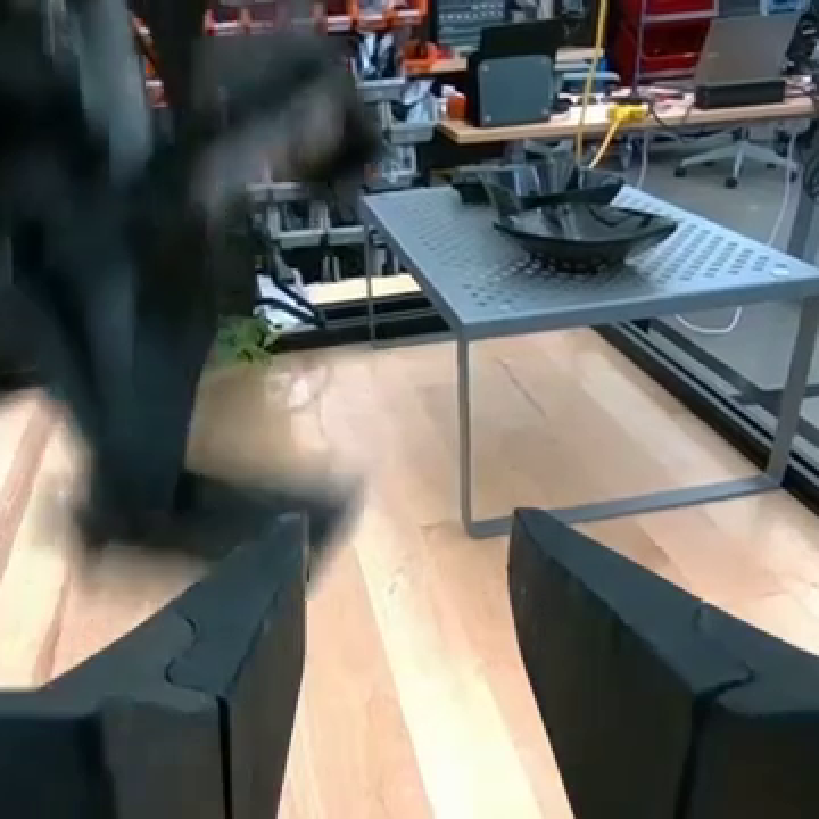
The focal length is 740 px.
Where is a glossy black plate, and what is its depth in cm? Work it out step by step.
Pixel: (583, 237)
Endpoints: (513, 237), (665, 237)
Span in pixels = 665 - 513 = 152 px
Real span ≈ 9.3 cm
Distance = focal length · real span / span in pixels = 740 · 9.3 / 152 = 45.3 cm
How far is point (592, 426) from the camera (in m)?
0.597
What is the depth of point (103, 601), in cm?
46.1
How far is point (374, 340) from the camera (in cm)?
77.4
